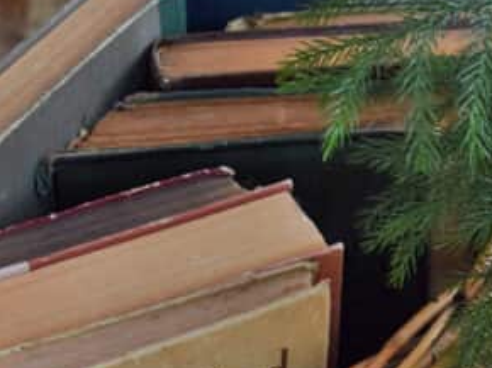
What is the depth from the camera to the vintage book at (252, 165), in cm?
92.7
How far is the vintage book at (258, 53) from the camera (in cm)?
97.0
